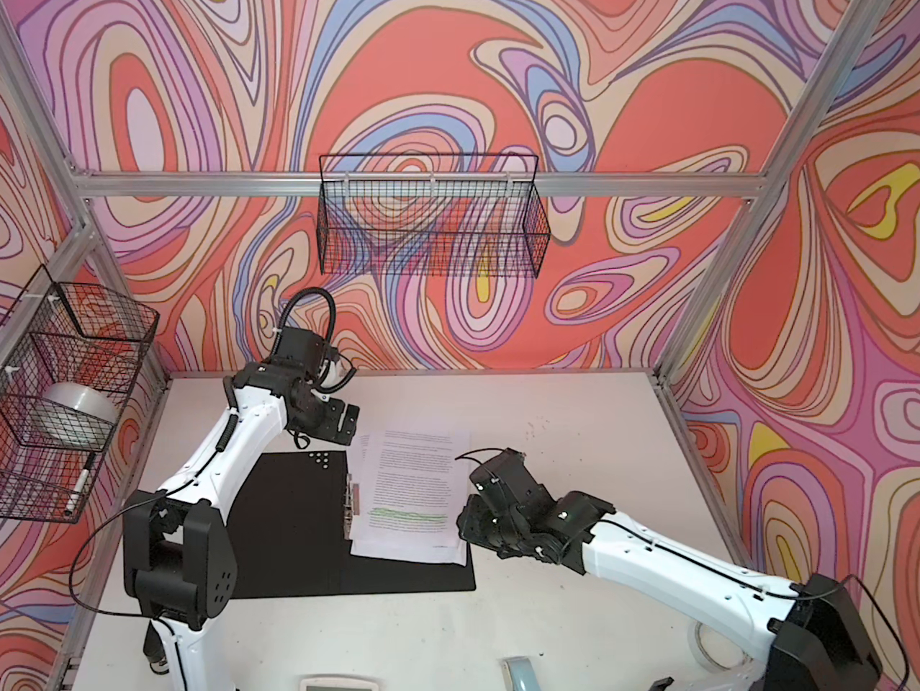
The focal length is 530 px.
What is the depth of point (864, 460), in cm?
74.6
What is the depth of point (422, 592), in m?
0.87
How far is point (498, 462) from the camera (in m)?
0.66
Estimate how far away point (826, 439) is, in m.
0.81
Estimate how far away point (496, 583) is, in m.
0.91
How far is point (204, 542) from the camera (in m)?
0.49
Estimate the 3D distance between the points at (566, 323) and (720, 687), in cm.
80.7
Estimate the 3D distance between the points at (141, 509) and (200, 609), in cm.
11.1
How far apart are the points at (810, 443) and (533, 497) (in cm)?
54.3
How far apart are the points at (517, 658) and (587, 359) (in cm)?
74.2
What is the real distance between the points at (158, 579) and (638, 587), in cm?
50.0
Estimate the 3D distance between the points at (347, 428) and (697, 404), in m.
0.82
